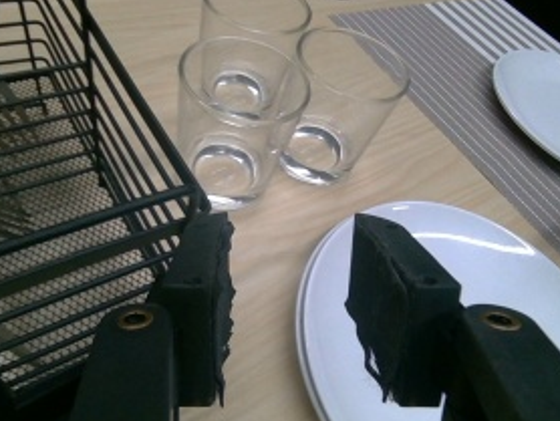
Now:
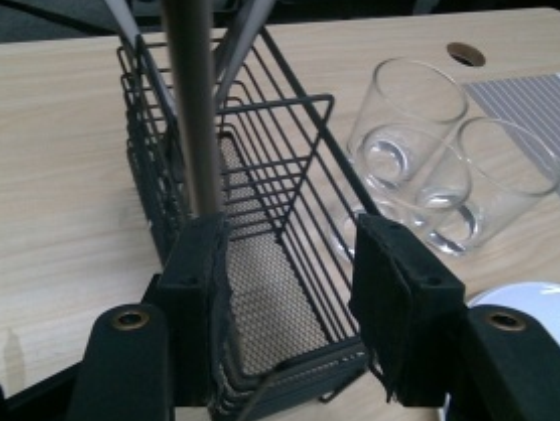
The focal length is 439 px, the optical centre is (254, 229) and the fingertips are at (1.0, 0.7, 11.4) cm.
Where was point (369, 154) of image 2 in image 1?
[218, 89]
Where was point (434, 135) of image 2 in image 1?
[275, 50]
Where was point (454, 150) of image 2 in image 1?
[295, 61]
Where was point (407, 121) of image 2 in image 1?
[246, 36]
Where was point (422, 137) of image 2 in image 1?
[270, 60]
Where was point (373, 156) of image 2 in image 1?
[224, 90]
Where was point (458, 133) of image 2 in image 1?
[299, 44]
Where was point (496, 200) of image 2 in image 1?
[352, 116]
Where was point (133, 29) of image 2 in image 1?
out of view
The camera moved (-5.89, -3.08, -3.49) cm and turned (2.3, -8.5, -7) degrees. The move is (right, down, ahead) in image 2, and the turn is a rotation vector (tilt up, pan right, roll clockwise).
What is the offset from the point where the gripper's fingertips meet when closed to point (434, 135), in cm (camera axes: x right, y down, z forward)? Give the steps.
In image 1: (275, 50)
Lens distortion: small
Corrected for the turn = (275, 50) rotated by (-2.3, 8.5, 7) degrees = (361, 74)
Parallax in x = 361 − 434 = -73 px
Pixels from centre = 361 − 254 = 107 px
Depth = (focal length × move right − pixels from centre × move ahead) ÷ parallax = (439 × (-5.89) − 107 × (-3.49)) ÷ (-73) = (-2585.71 − (-373.43)) ÷ (-73) = -2212.28 ÷ (-73) = 30.3 cm
Right of the camera = (x − centre x) × depth ÷ focal length = (434 − 254) × 30.3 ÷ 439 = 12.4 cm
Down from the camera = (y − centre y) × depth ÷ focal length = (135 − 229) × 30.3 ÷ 439 = -6.5 cm
Offset = (right, down, depth) − fingertips = (12.4, -6.5, 30.3) − (1.0, 0.7, 11.4) = (11.4, -7.2, 18.9) cm
If I closed now, would that point be between the fingertips? no
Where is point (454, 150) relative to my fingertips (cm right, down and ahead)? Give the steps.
In image 1: (295, 61)
Lens distortion: small
Corrected for the turn = (295, 61) rotated by (-2.3, 8.5, 7) degrees = (381, 87)
Parallax in x = 381 − 454 = -73 px
Pixels from centre = 381 − 254 = 127 px
Depth = (focal length × move right − pixels from centre × move ahead) ÷ parallax = (439 × (-5.89) − 127 × (-3.49)) ÷ (-73) = (-2585.71 − (-443.23)) ÷ (-73) = -2142.48 ÷ (-73) = 29.3 cm
Right of the camera = (x − centre x) × depth ÷ focal length = (454 − 254) × 29.3 ÷ 439 = 13.3 cm
Down from the camera = (y − centre y) × depth ÷ focal length = (150 − 229) × 29.3 ÷ 439 = -5.3 cm
Offset = (right, down, depth) − fingertips = (13.3, -5.3, 29.3) − (1.0, 0.7, 11.4) = (12.3, -6.0, 17.9) cm
If I closed now, would that point be between the fingertips? no
